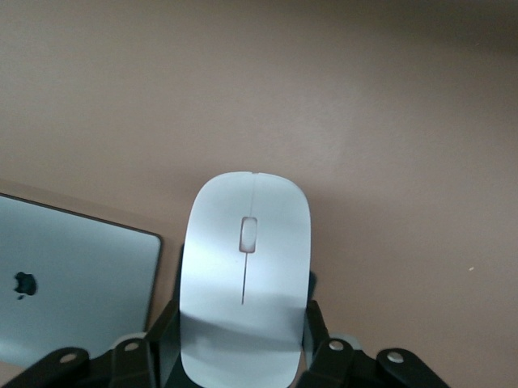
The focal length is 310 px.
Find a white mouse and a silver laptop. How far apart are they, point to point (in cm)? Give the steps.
White mouse: pixel (245, 266), depth ≈ 14.3 cm
Silver laptop: pixel (78, 272), depth ≈ 37.3 cm
Gap in the image plane ≈ 22.1 cm
Depth gap = 37.3 − 14.3 = 23.0 cm
Distance = √(gap in the image plane² + depth gap²) = √(22.1² + 23.0²) = 31.9 cm
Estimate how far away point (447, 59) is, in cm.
32.5
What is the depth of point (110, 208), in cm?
37.4
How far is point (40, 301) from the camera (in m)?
0.38
